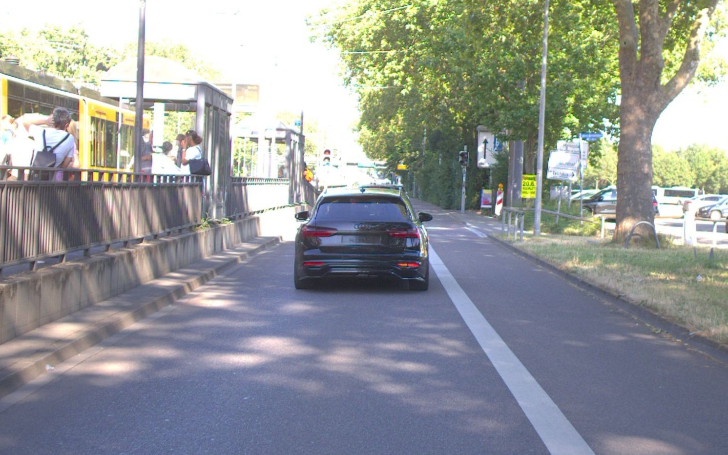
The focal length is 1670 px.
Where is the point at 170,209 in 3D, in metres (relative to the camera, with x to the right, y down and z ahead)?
(-2.75, -0.25, 23.83)

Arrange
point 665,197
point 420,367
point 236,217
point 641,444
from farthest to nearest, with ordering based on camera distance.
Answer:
point 665,197
point 236,217
point 420,367
point 641,444

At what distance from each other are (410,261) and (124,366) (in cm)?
888

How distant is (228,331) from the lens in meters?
16.6

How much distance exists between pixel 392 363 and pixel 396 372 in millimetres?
623

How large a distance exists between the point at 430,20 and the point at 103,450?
234 ft

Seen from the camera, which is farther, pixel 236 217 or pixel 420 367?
pixel 236 217

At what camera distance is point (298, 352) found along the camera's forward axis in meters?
14.6

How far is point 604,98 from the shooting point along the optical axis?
61171 mm

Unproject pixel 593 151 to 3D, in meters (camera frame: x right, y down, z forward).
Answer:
(8.01, -2.63, 58.27)

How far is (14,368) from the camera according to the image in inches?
478

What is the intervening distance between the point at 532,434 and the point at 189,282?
1254cm

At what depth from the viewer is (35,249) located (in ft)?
49.4

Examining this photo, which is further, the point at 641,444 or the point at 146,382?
the point at 146,382

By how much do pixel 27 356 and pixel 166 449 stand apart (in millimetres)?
3813

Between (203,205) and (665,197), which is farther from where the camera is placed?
(665,197)

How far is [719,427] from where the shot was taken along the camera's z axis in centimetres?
1057

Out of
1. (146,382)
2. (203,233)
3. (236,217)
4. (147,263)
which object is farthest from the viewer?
(236,217)

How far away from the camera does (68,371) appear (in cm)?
1302

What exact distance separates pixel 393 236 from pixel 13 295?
28.6ft

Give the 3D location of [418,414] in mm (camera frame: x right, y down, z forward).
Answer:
(358, 1214, 10968)

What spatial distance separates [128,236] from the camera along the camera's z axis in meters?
20.3

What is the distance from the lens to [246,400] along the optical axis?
11.5 meters
